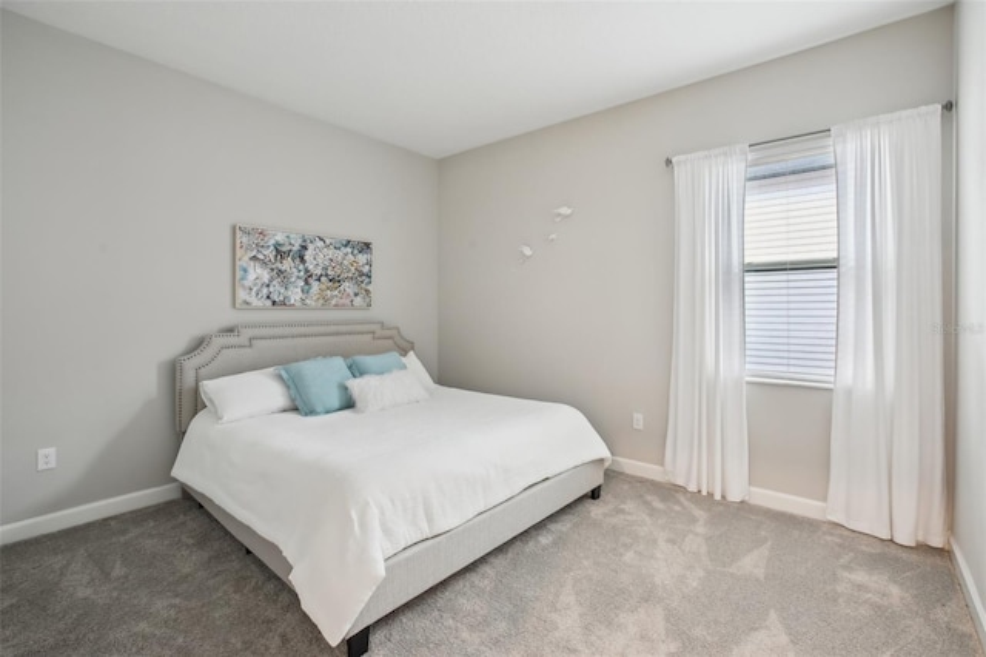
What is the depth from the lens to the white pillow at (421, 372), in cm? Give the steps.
Edge pixels: (407, 353), (431, 389)
Physical size parallel to the image plane ≈ 35.3 cm
Apparent size = √((431 − 407)² + (389 − 353)²) = 43 px
Focal length ≈ 470 px
Depth = focal length × physical size / apparent size = 470 × 35.3 / 43 = 385.8 cm
